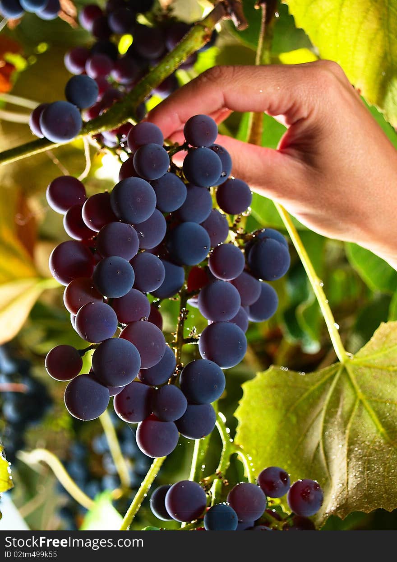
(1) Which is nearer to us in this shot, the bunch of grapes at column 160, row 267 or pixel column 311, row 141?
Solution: bunch of grapes at column 160, row 267
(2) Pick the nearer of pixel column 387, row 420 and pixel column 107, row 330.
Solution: pixel column 107, row 330
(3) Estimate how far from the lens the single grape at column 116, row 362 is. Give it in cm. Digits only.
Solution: 32.4
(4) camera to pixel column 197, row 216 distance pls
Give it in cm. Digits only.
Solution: 36.3
